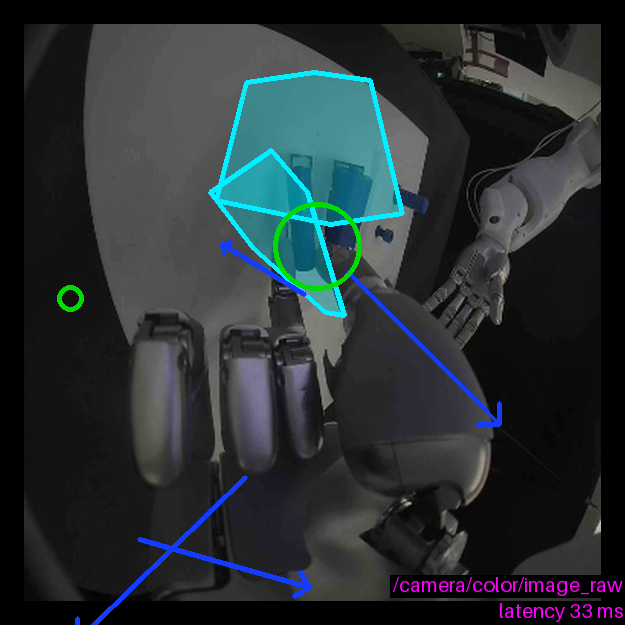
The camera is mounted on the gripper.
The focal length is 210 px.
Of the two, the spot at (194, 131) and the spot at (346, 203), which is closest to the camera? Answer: The spot at (194, 131).
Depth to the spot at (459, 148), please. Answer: Roughly 0.389 meters.
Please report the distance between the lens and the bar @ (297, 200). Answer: Roughly 0.119 meters.
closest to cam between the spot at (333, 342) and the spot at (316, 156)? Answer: The spot at (316, 156).
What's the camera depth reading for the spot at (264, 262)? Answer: Roughly 0.151 meters.
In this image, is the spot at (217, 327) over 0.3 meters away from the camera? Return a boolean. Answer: False
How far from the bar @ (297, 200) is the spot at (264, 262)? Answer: Roughly 0.049 meters.
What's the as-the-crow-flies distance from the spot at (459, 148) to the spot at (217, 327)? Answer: Roughly 0.632 meters.
